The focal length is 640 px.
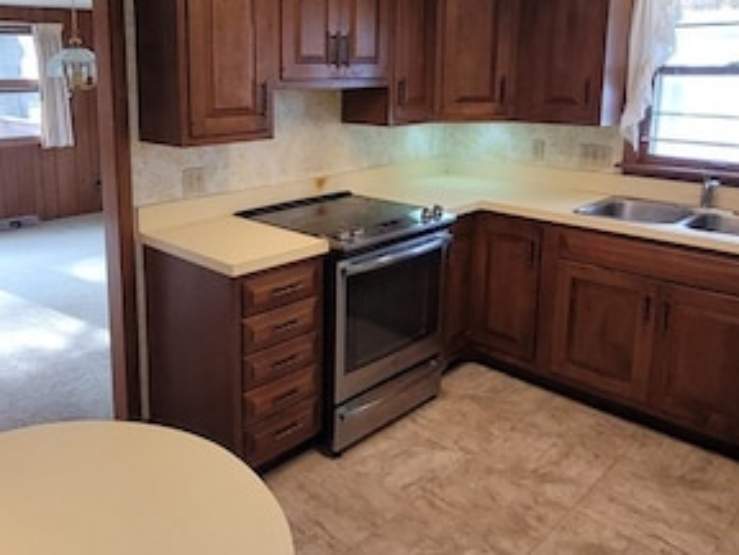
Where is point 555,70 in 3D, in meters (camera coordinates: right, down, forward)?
(0.91, -1.08, 3.33)

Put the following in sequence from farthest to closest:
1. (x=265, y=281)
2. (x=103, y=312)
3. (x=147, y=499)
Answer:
1. (x=103, y=312)
2. (x=265, y=281)
3. (x=147, y=499)

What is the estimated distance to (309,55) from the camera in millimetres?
2670

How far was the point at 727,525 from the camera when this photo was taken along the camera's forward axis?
2.64 meters

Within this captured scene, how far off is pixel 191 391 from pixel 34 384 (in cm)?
127

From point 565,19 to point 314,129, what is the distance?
137cm

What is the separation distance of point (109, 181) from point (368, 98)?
55.2 inches

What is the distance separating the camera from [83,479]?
113 cm

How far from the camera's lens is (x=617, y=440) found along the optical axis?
3108 millimetres

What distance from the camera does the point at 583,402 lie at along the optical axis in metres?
3.38

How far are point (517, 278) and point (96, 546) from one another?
2.66 metres

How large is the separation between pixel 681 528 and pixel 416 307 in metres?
1.19

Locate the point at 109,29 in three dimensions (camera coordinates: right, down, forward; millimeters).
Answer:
(-1030, -976, 2265)

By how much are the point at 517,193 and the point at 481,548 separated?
1.83m

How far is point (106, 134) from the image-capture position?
242 cm

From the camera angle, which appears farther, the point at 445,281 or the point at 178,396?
the point at 445,281

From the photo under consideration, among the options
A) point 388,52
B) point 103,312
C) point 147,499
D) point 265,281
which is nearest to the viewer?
point 147,499

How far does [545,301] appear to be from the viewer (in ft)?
10.8

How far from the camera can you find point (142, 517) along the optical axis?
3.48 feet

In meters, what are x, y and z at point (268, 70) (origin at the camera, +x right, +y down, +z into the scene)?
(-0.43, -0.86, 2.51)

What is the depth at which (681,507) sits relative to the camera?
8.91 ft

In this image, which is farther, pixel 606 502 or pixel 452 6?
pixel 452 6

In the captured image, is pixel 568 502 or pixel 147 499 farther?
pixel 568 502
